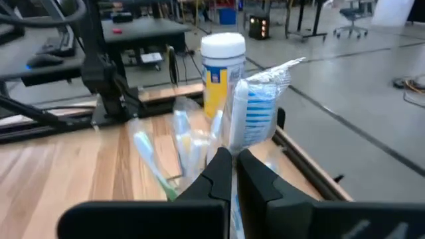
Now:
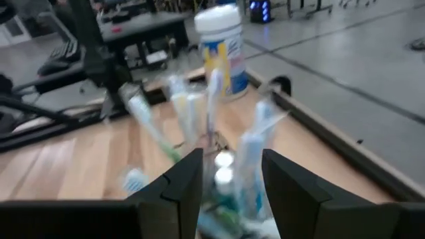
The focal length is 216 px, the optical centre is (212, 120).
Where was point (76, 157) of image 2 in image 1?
[60, 164]
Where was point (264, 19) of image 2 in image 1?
[262, 36]
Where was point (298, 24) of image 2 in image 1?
[293, 46]
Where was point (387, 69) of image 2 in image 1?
[370, 102]
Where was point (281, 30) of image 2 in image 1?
[276, 49]
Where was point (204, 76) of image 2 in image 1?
[201, 95]
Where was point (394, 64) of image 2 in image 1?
[377, 98]
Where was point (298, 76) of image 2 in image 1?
[288, 97]
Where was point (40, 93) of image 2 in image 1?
[25, 86]
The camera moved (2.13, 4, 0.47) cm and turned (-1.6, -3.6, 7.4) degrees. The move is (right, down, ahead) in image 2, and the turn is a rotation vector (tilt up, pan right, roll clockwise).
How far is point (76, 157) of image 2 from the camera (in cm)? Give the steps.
In image 1: (60, 164)
Lens distortion: small
Without the rotation = (60, 164) rotated by (1.6, 3.6, -7.4) degrees = (86, 174)
Shift in y = 174 - 157 = 17 px
Pixels from centre = 174 - 120 = 54 px
Depth = (focal length · move down - pixels from centre · move ahead) / shift = (216 · 4 - 54 · 0.47) / 17 = (864 - 25.38) / 17 = 838.62 / 17 = 49.3 cm
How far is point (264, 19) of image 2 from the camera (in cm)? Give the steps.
In image 1: (262, 36)
Lens distortion: small
Without the rotation = (262, 36) rotated by (1.6, 3.6, -7.4) degrees = (265, 21)
Shift in y = 21 - 19 = 2 px, too small to triangulate
Depth by eye ≈ 448.7 cm
